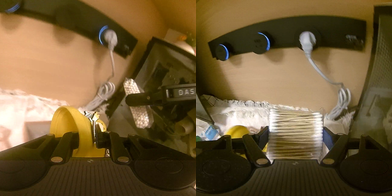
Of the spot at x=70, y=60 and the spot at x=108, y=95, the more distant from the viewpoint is the spot at x=108, y=95.
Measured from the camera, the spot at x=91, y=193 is 4 cm away.
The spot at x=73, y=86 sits 35 cm from the camera.
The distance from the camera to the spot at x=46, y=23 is 19 cm.
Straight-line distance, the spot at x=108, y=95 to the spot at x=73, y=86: 14 cm.
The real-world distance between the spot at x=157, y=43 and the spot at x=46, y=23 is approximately 32 cm.
